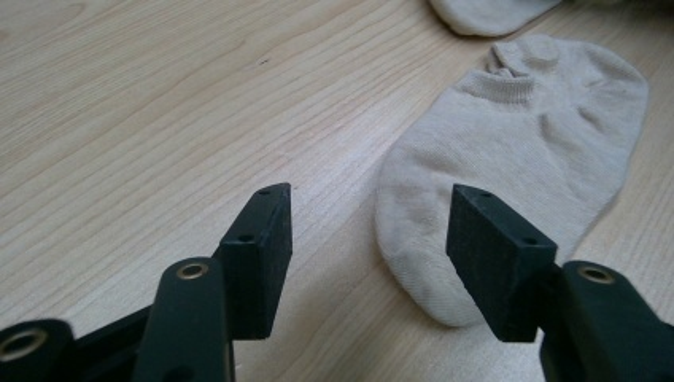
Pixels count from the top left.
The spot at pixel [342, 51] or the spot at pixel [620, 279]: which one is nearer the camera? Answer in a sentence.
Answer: The closer one is the spot at pixel [620, 279].
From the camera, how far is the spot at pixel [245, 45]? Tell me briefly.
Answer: Close to 194 mm.
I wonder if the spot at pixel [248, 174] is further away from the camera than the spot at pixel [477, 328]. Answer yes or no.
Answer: yes
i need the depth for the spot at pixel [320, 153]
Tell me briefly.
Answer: Roughly 158 mm from the viewpoint.
